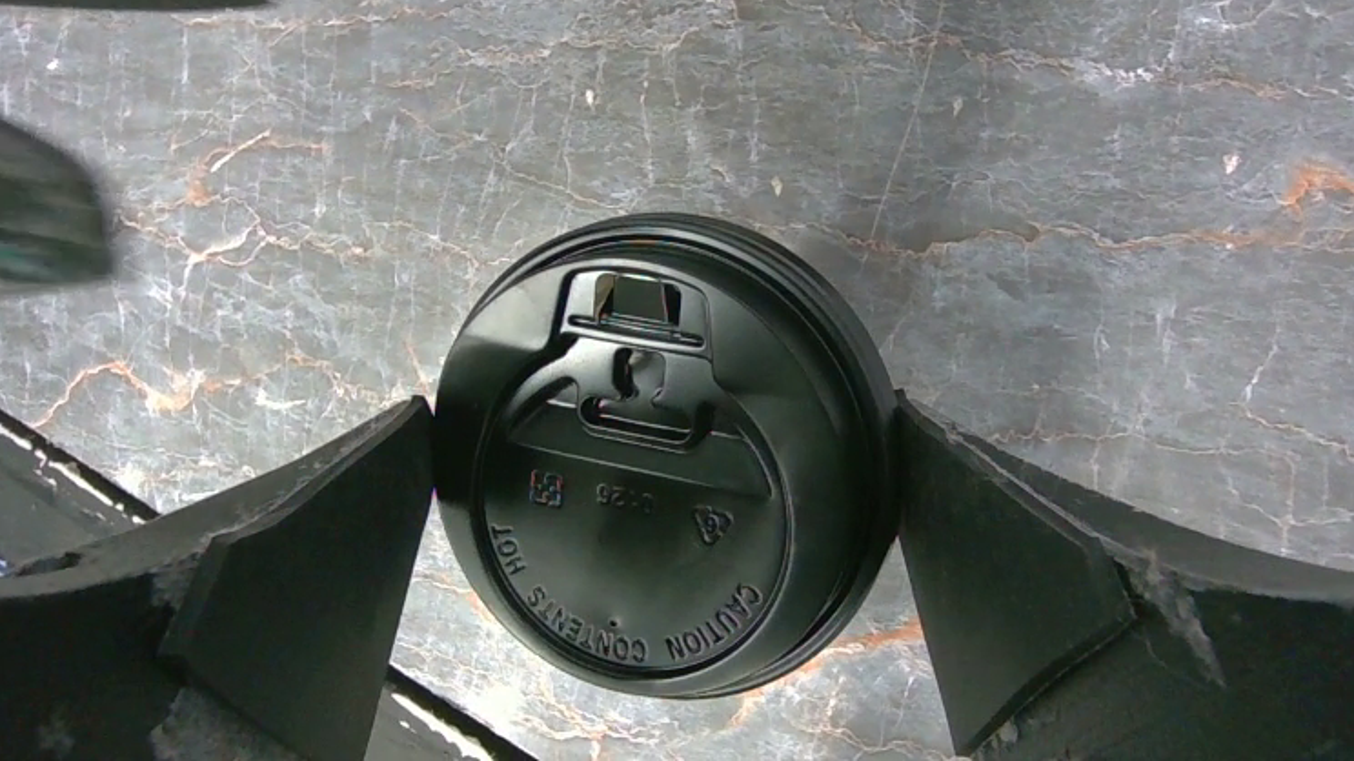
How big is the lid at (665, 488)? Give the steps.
True size ≈ 8.4 cm
Edge pixels: (665, 215), (665, 696)
Size in pixels = 696 - 215 = 481 px
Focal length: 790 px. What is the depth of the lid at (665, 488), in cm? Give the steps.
Distance from the camera = focal length × true size / size in pixels = 790 × 8.4 / 481 = 13.8 cm
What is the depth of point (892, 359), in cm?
23.9
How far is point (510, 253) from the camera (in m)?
0.280
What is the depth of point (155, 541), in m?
0.082
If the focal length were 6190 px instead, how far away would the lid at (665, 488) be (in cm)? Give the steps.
Distance from the camera = focal length × true size / size in pixels = 6190 × 8.4 / 481 = 108.1 cm
